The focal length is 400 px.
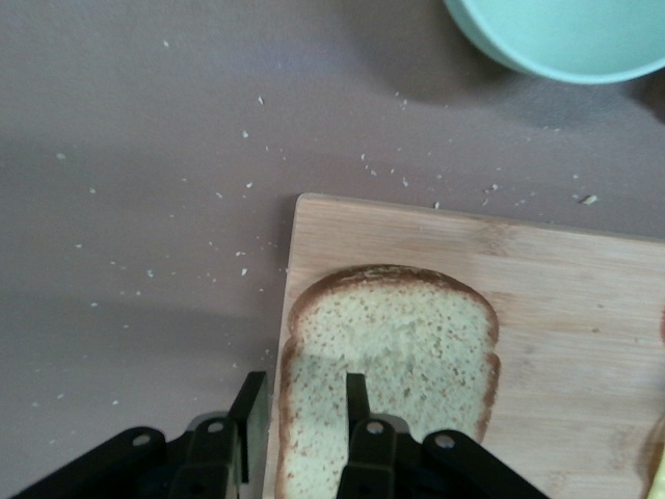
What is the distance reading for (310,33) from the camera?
0.179 metres

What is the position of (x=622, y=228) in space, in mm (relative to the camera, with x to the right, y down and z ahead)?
(156, -13, 216)

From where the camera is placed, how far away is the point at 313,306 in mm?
185

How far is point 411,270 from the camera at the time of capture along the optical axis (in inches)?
7.62

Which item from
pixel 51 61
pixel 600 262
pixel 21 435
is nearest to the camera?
pixel 51 61

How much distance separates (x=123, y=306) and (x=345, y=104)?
6.03 inches

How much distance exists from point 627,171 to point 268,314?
20.3cm

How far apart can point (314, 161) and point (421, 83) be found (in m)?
0.062

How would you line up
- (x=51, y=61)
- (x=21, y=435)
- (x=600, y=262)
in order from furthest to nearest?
(x=21, y=435) > (x=600, y=262) > (x=51, y=61)

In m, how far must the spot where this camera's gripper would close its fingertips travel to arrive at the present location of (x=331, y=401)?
0.040

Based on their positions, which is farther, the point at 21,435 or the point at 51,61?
the point at 21,435

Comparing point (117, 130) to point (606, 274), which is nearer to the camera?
point (117, 130)

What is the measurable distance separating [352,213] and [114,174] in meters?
0.115

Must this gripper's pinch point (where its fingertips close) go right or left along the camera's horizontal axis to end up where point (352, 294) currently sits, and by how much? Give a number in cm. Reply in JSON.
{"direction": "right", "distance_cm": 1.9}

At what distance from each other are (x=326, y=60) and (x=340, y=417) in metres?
0.172

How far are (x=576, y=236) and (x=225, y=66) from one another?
188 millimetres

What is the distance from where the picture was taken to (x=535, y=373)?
22.3 cm

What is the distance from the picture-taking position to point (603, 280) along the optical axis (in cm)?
20.8

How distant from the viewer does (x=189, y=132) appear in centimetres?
18.7

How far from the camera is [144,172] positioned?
19.1 centimetres

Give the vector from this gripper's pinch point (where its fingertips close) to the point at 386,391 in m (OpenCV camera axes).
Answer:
(0.036, 0.010, 0.036)

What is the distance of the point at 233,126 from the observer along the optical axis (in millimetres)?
188

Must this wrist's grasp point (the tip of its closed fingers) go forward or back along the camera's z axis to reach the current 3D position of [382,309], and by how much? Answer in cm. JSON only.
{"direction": "forward", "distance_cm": 2.6}

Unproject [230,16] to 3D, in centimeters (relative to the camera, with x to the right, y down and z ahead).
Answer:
(-4.6, -10.3, 17.5)

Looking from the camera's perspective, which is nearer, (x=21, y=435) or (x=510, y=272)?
(x=510, y=272)

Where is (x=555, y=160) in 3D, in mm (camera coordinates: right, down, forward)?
(112, -46, 203)

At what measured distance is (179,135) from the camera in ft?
0.615
